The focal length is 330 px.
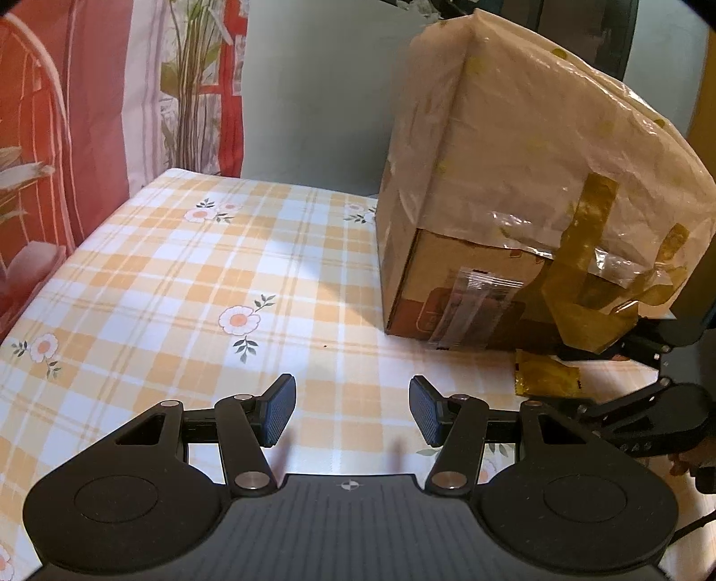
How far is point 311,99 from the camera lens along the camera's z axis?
1.07 meters

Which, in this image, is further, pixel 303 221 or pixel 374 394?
pixel 303 221

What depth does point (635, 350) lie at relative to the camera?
191 mm

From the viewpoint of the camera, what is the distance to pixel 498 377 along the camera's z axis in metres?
0.24

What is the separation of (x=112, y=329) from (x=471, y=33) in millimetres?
296

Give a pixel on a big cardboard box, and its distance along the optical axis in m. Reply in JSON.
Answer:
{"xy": [514, 178], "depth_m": 0.164}

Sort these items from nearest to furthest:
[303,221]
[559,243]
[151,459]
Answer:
[151,459] → [559,243] → [303,221]

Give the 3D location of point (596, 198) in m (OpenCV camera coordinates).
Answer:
(0.157, -0.066, 0.163)

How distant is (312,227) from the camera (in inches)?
14.00

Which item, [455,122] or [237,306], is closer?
[455,122]

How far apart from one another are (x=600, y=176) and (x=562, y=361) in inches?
6.87

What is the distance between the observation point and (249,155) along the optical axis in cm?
104.5

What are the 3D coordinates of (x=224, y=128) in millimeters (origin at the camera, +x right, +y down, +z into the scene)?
(-265, -369, 602)

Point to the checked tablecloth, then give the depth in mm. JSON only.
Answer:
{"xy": [201, 286], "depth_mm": 257}

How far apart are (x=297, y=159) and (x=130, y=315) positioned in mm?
1138

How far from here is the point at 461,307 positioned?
0.727 feet

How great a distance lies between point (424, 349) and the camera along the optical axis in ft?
0.81

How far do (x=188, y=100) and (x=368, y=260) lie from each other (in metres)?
0.45

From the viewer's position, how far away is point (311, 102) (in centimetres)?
107.6
